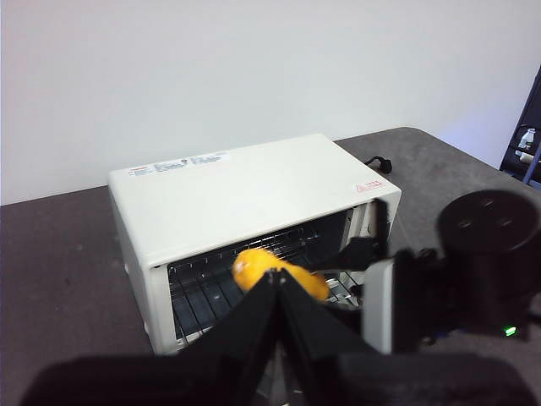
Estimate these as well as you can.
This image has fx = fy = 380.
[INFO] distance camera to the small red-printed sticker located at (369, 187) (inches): 21.0
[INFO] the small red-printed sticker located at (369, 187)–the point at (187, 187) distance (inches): 9.8
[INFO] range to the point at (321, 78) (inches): 38.2
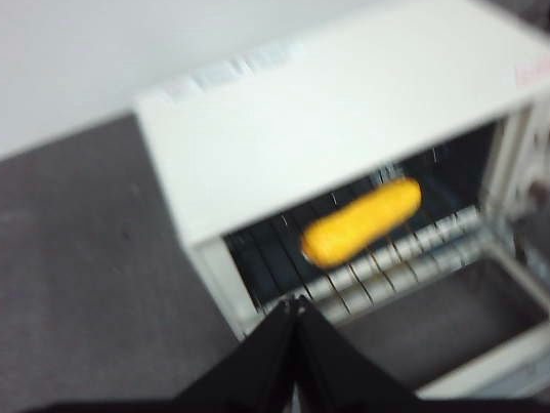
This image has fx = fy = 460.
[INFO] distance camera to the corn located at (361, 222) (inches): 16.3
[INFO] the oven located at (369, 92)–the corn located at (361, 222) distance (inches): 4.4
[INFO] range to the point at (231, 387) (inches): 3.2
